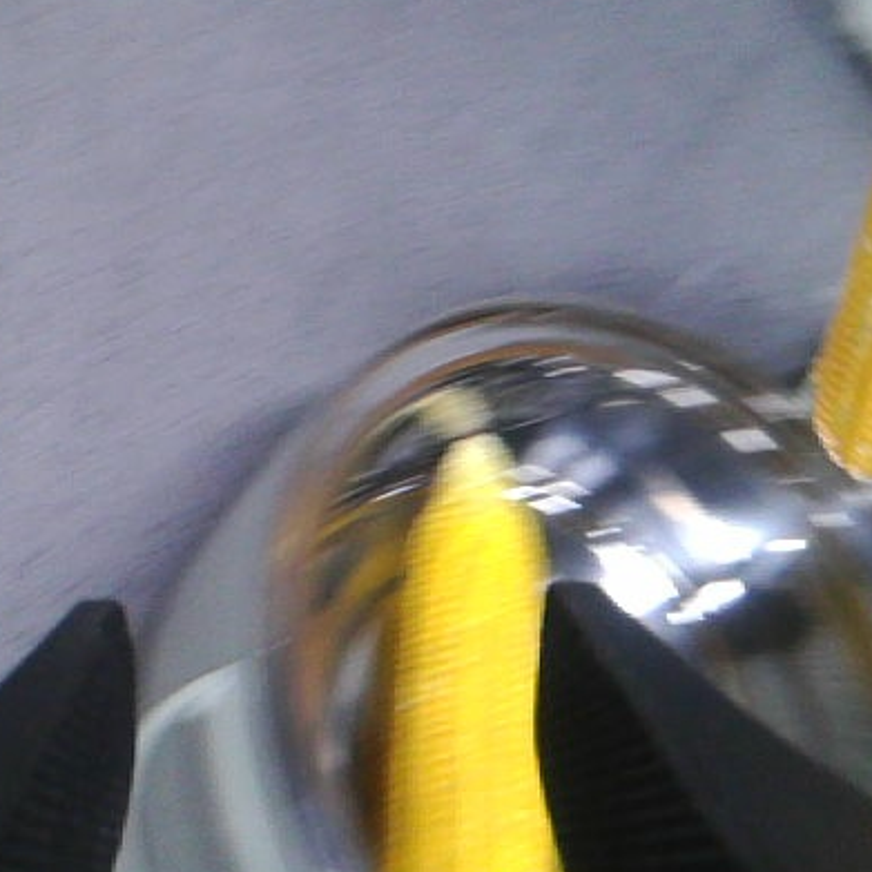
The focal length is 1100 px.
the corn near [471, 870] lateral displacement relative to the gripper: Right 39 mm
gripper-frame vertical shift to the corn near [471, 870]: Down 157 mm
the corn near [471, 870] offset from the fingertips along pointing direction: 128 mm
